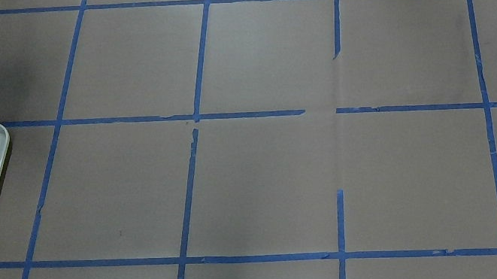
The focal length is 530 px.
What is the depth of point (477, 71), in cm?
90.1
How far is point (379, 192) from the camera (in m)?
0.826
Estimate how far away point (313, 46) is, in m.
0.942
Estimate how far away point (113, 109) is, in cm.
90.8
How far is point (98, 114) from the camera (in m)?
0.906
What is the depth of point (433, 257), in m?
0.775
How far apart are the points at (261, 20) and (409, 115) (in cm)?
32.6
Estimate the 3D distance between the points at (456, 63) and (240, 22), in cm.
39.7
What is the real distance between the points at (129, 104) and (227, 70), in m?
0.177
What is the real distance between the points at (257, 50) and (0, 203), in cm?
48.8
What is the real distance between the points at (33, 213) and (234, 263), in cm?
34.1
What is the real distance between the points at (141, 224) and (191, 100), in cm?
22.1
